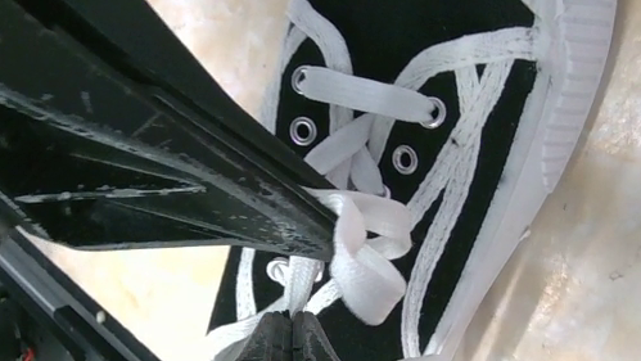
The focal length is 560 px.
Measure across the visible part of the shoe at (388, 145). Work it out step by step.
Actual size ≈ 9.4 cm
Edge pixels: (262, 111), (552, 189)
Size in pixels = √((552 - 262)² + (189 - 111)²) = 300 px
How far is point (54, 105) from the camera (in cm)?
10.4
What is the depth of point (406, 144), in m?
0.16
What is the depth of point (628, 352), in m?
0.18
